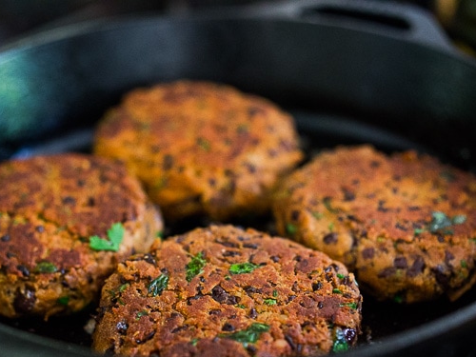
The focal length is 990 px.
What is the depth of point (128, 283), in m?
0.374
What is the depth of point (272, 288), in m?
0.365
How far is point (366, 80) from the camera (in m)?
0.497
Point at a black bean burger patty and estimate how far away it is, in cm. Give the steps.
Position in the image: (227, 301)
Edges: (101, 303), (360, 297)
Span in pixels = sqrt((360 - 101)**2 + (303 - 297)**2) = 259 px
Real span ~ 9.4 cm
Depth = focal length * real span / span in pixels = 990 * 9.4 / 259 = 35.9 cm
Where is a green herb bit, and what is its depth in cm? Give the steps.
Position in the image: (248, 333)
Edges: (220, 336), (269, 327)
Span in pixels = sqrt((269 - 220)**2 + (336 - 327)**2) = 50 px
Real span ~ 1.7 cm
Depth = focal length * real span / span in pixels = 990 * 1.7 / 50 = 33.7 cm
